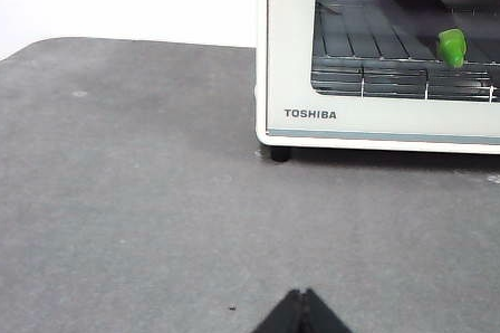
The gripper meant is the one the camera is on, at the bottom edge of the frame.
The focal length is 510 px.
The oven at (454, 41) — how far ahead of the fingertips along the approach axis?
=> ~29.0 cm
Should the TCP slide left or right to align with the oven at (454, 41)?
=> right
